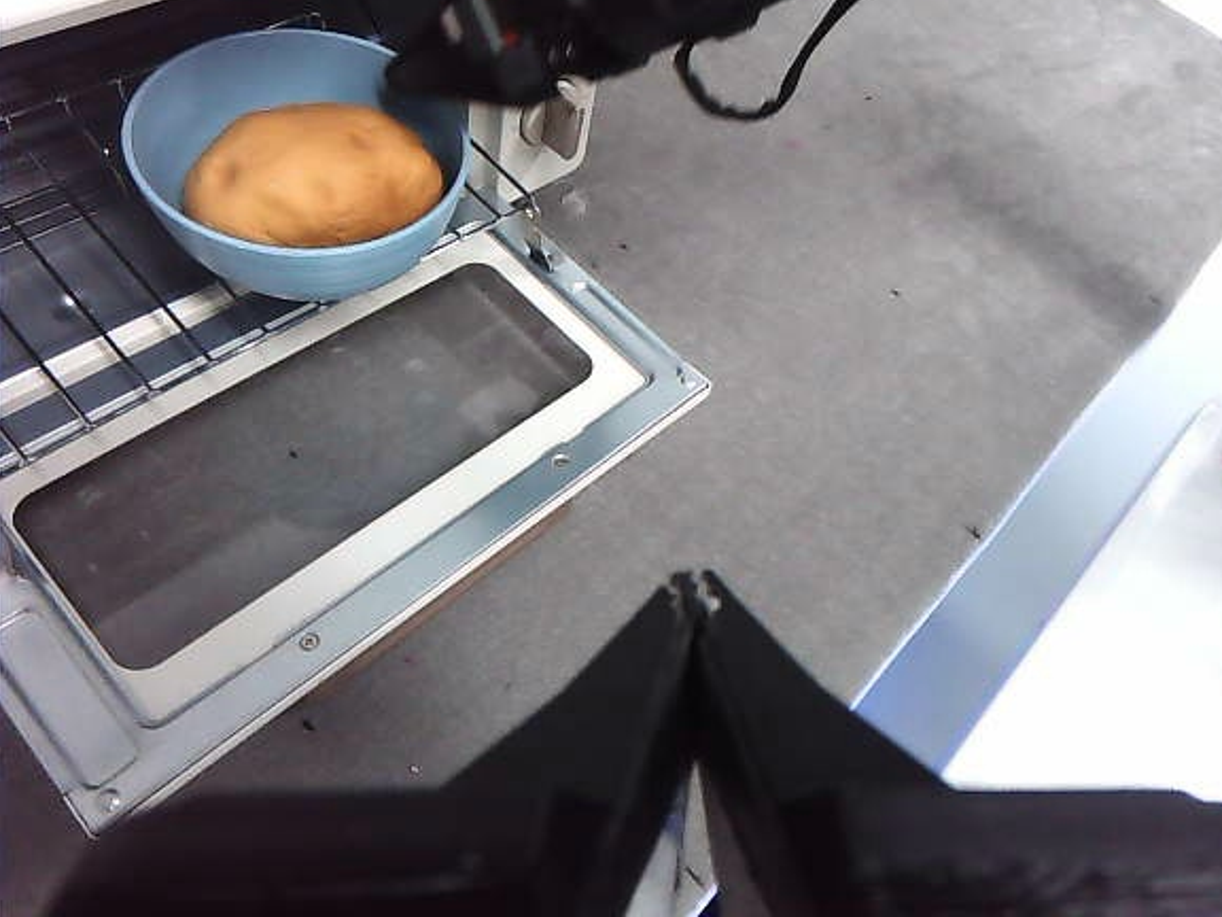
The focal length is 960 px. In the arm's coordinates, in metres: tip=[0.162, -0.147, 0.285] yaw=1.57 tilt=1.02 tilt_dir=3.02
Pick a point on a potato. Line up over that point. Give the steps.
Potato: at (312, 177)
Spot straight below the gripper: below the image
Gap right in the image ≈ -0.121 m
Gap up in the image ≈ 0.247 m
Image right, in the arm's axes = (cos(yaw), sin(yaw)) = (cos(1.57), sin(1.57)) = (0.001, 1.000)
Image up, in the arm's axes = (-sin(yaw), cos(yaw)) = (-1.000, 0.001)
Move = gap right * image right + gap up * image up = -0.121 * (0.001, 1.000) + 0.247 * (-1.000, 0.001) = (-0.247, -0.121) m
Target = tip + move = (0.162, -0.147) + (-0.247, -0.121) = (-0.085, -0.268) m
Length of the move = sqrt((-0.247)^2 + (-0.121)^2) = 0.275 m
Already lined up (within 0.02 m)? 0.275 >= 0.02, so no
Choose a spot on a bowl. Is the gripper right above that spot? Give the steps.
Bowl: at (319, 274)
Spot straight below the gripper: below the image
Gap right in the image ≈ -0.113 m
Gap up in the image ≈ 0.212 m
Image right, in the arm's axes = (cos(yaw), sin(yaw)) = (cos(1.57), sin(1.57)) = (0.001, 1.000)
Image up, in the arm's axes = (-sin(yaw), cos(yaw)) = (-1.000, 0.001)
Move = gap right * image right + gap up * image up = -0.113 * (0.001, 1.000) + 0.212 * (-1.000, 0.001) = (-0.212, -0.113) m
Target = tip + move = (0.162, -0.147) + (-0.212, -0.113) = (-0.050, -0.260) m
Length of the move = sqrt((-0.212)^2 + (-0.113)^2) = 0.240 m
Lined up (within 0.02 m)? 0.240 >= 0.02, so no
